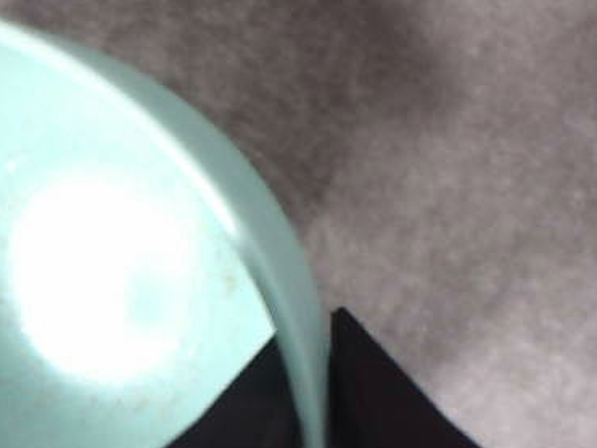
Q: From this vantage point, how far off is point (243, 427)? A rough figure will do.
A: In camera coordinates, point (243, 427) has a depth of 9 centimeters.
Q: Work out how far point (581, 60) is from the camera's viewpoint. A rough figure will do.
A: Point (581, 60) is at a depth of 12 centimeters.
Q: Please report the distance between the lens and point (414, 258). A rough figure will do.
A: In camera coordinates, point (414, 258) has a depth of 14 centimeters.
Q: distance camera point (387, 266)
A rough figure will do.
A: The distance between the lens and point (387, 266) is 15 centimeters.
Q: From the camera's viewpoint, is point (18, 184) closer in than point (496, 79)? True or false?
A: false
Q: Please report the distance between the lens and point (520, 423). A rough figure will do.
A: In this image, the depth of point (520, 423) is roughly 15 centimeters.
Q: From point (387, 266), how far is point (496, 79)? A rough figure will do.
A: The vector from point (387, 266) to point (496, 79) has a length of 4 centimeters.
